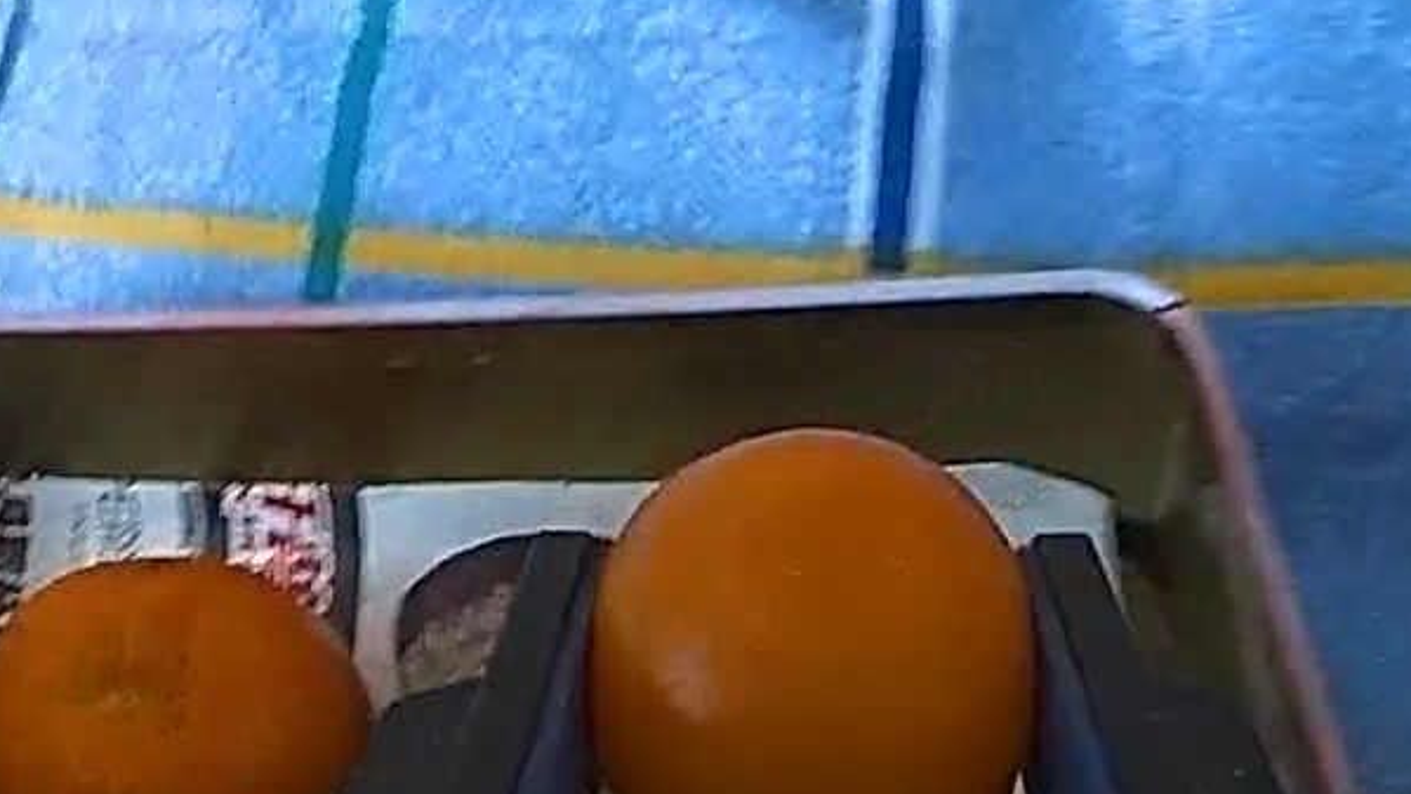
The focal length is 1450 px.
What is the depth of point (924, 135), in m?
0.19
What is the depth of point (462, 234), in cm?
19.4
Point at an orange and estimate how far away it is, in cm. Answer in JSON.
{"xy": [813, 623], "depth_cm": 9.9}
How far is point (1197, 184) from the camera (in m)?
0.18
